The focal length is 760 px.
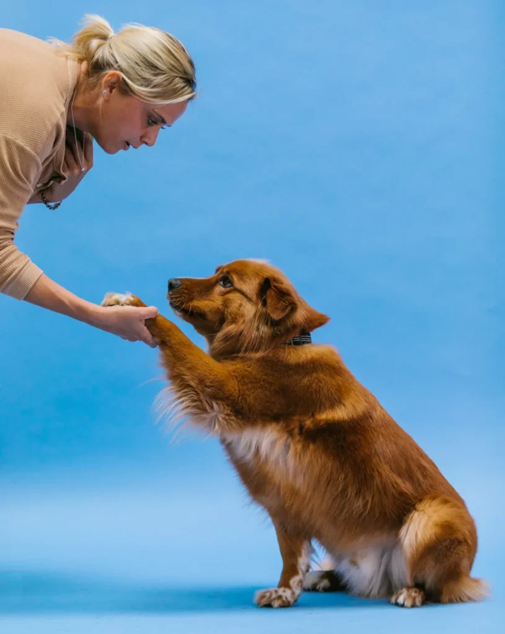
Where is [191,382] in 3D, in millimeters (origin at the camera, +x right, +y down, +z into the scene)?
(-267, 288, 3324)

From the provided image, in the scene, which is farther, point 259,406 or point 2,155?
point 259,406

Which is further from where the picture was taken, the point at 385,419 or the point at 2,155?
the point at 385,419

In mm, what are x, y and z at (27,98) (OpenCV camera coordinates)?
(-850, -825, 2854)

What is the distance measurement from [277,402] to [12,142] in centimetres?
157

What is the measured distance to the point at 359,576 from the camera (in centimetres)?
359

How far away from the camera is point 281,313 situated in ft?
11.4

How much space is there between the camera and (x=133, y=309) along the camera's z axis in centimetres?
319

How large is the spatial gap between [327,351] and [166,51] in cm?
153

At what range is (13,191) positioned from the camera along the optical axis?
2900 mm

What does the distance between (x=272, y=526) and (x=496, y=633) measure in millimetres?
1208

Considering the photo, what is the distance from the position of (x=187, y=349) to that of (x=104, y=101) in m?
1.11

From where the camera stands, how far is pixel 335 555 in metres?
3.62

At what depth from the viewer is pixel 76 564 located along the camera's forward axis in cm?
405

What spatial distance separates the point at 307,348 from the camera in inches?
140

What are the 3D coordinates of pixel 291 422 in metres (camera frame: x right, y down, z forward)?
(0.18, 0.48, 3.45)

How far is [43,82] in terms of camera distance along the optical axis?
2902mm

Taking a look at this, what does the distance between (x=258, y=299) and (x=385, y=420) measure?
33.0 inches

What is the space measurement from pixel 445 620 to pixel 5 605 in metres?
1.89

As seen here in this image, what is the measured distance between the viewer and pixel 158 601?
3.40m
